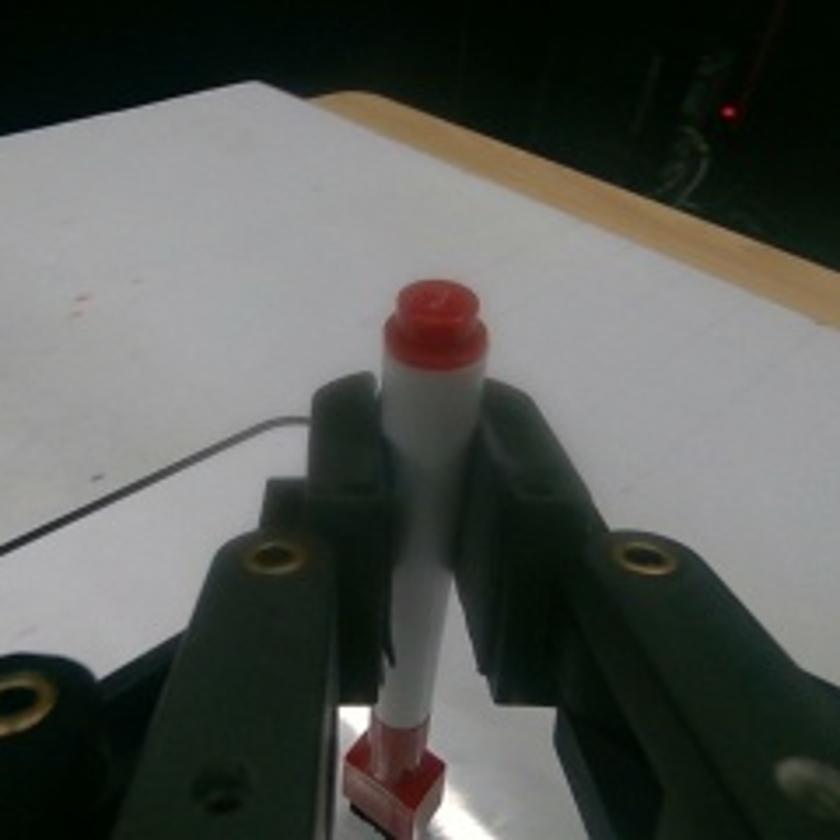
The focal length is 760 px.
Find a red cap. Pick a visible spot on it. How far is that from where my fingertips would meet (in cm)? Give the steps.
Where the fingertips would meet: at (412, 464), depth ≈ 11.2 cm
Red cap: at (432, 327), depth ≈ 8.1 cm
Forward = object depth − fingertip depth = 8.1 − 11.2 = -3.1 cm
Right of the fingertips ≈ 0.0 cm
Down from the fingertips ≈ -1.6 cm
Straight-line distance = √(forward² + right² + down²) = √((-3.1)² + 0.0² + (-1.6)²) = 3.5 cm
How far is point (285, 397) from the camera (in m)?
0.262
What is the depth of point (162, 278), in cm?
32.0
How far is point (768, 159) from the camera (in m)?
1.614
